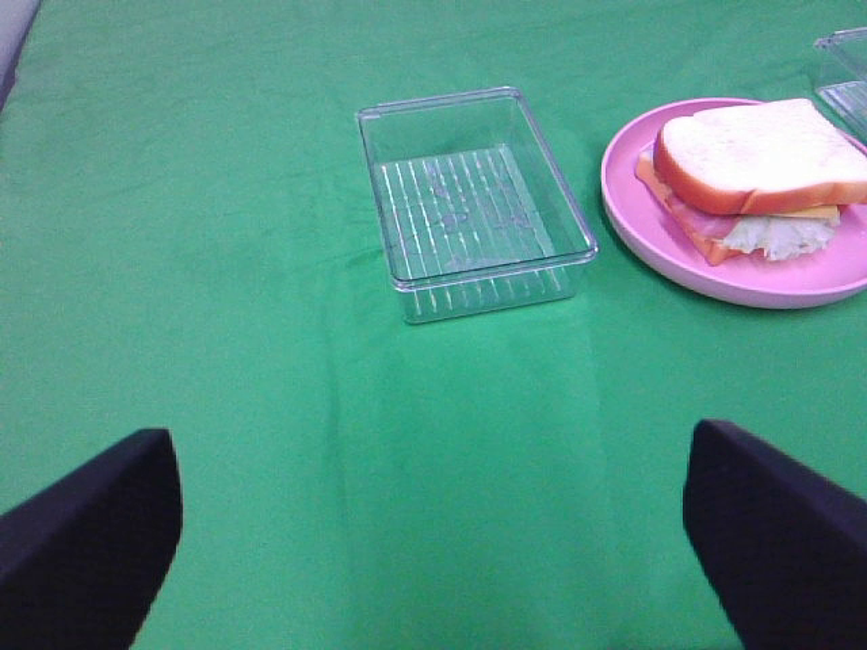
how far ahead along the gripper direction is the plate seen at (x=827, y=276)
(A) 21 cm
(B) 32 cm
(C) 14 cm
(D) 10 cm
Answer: (B)
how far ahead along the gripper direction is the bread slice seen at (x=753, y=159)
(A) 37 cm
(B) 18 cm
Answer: (A)
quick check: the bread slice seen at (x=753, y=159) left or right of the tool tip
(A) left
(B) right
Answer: (B)
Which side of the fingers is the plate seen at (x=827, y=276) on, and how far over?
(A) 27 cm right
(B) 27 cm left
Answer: (A)
